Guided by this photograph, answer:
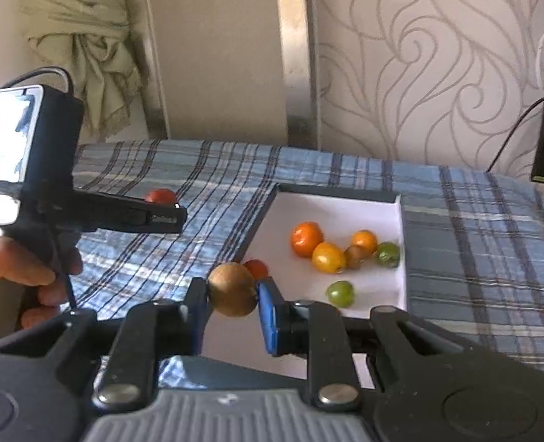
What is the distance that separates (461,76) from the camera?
0.619 meters

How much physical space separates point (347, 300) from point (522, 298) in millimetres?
211

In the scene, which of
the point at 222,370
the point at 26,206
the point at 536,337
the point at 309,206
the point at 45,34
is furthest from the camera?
the point at 45,34

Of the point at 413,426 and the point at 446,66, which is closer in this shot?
the point at 413,426

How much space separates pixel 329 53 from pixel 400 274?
1.577 ft

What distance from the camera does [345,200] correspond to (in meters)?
0.498

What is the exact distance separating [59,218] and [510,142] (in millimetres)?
786

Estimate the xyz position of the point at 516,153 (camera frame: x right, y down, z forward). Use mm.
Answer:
(517, -128, 653)

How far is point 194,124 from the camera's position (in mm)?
793

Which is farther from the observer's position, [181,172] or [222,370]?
[181,172]

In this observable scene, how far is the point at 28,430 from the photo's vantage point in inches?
1.60

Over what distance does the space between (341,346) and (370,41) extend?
2.275 feet

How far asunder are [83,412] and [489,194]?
1.997 feet

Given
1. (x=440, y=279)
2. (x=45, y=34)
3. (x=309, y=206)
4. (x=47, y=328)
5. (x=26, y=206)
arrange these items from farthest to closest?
(x=45, y=34) → (x=309, y=206) → (x=440, y=279) → (x=26, y=206) → (x=47, y=328)

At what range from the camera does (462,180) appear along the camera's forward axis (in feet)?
1.839

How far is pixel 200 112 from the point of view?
77.2cm

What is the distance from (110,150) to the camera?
703 millimetres

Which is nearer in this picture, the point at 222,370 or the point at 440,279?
the point at 222,370

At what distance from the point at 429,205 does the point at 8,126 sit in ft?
1.704

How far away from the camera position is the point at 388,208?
48.1 cm

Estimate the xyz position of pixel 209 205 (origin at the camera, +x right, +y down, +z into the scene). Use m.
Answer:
(-0.093, -0.022, 0.551)

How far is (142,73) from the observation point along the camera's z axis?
0.745m

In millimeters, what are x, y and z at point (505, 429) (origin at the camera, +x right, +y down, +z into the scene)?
(38, 34, 44)
